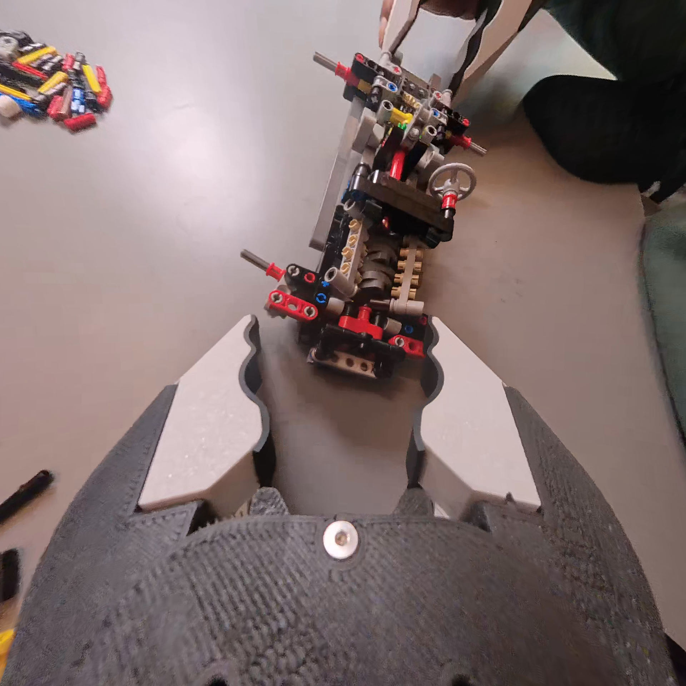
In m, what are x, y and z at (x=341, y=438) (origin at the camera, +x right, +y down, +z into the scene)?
(-0.001, 0.050, 0.151)

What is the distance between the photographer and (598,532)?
0.180ft

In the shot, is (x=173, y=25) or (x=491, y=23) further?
(x=173, y=25)

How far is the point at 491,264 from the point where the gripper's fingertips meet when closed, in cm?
13.5

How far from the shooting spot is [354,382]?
0.162 meters

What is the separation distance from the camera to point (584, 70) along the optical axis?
1.157 feet

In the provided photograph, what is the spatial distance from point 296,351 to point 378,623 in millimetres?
128

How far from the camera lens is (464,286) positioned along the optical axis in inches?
7.98

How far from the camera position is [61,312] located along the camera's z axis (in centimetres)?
13.9

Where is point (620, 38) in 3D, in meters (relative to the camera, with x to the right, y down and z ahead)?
(0.255, -0.279, 0.264)

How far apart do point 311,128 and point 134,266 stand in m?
0.162

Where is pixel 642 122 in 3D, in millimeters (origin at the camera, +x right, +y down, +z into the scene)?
(310, -228, 297)

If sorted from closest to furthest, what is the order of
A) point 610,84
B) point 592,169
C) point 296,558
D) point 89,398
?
point 296,558 → point 89,398 → point 592,169 → point 610,84

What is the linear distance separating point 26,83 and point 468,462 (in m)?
0.306

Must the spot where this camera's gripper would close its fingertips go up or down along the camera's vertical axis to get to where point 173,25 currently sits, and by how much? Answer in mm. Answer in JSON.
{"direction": "up", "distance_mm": 225}

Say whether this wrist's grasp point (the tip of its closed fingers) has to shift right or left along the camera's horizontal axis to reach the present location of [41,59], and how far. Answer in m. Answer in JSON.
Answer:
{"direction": "left", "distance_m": 0.185}

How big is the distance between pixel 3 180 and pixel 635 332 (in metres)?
0.424

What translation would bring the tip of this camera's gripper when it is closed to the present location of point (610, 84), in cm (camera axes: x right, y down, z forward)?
(28.2, -25.8, 15.1)

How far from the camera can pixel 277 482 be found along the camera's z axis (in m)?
0.138

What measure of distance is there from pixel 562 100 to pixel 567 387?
0.926 ft

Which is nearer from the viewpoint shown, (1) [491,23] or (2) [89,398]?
(2) [89,398]

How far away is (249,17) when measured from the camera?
0.241 m

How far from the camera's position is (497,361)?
7.42 inches

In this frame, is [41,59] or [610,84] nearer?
[41,59]

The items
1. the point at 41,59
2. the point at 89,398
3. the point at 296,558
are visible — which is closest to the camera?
the point at 296,558

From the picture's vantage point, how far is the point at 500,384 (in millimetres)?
90
